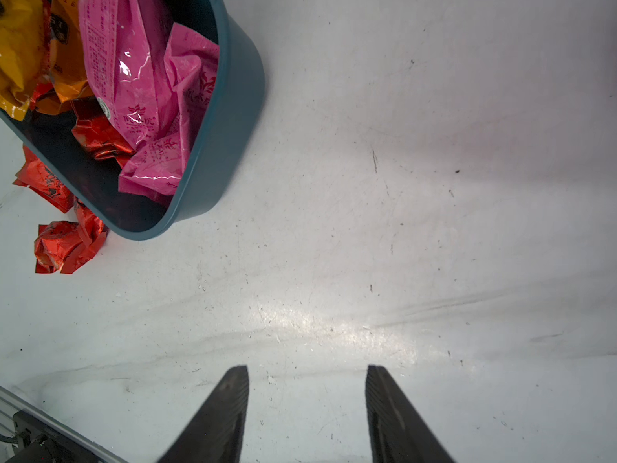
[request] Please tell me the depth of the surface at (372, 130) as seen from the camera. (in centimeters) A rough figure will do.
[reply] 18 centimeters
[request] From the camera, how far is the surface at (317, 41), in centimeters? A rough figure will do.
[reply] 18 centimeters
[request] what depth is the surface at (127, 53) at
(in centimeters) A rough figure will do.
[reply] 17 centimeters
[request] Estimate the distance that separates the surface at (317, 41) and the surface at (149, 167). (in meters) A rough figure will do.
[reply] 0.14 meters
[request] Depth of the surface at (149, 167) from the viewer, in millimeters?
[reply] 179 millimeters
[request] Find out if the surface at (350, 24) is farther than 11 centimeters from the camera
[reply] Yes
